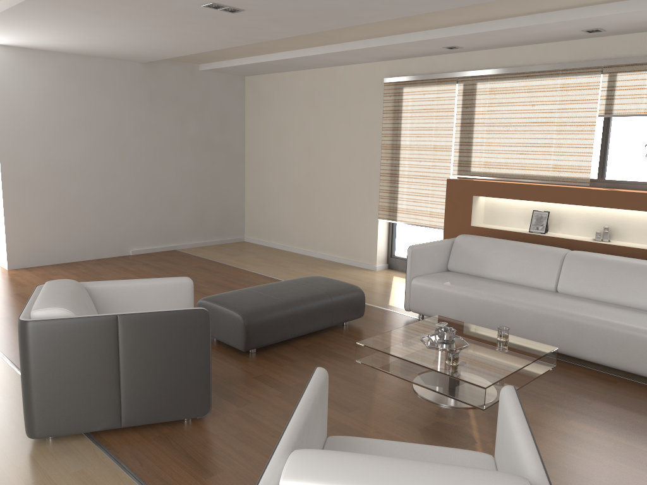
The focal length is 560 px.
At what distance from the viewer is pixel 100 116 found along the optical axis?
22.9 ft

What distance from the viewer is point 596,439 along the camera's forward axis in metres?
3.01

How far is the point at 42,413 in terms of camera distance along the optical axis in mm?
2745

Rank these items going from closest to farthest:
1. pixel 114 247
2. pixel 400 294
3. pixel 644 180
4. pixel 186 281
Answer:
pixel 186 281, pixel 644 180, pixel 400 294, pixel 114 247

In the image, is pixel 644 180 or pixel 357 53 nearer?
pixel 644 180

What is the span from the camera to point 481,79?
18.7 feet

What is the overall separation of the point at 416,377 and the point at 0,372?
8.80ft

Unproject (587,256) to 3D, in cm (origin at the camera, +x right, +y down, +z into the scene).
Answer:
(214, 11, 454)

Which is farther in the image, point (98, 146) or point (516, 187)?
point (98, 146)

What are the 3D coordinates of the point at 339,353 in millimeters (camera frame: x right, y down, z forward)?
(120, 823, 4160)

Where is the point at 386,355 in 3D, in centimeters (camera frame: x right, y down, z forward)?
(38, 68, 337)

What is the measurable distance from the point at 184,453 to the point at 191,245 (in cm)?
562

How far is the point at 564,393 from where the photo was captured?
357 centimetres

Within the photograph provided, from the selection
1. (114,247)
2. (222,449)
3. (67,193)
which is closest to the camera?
(222,449)

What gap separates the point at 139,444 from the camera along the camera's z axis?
2.83 meters

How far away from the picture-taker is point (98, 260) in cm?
713

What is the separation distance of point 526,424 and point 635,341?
2400 millimetres

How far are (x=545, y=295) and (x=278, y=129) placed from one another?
15.6 feet

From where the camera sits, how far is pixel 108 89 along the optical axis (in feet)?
23.0

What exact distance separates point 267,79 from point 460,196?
11.9ft

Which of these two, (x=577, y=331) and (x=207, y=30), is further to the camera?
(x=207, y=30)

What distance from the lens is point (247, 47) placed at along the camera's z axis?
6371mm

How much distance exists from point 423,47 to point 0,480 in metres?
4.98
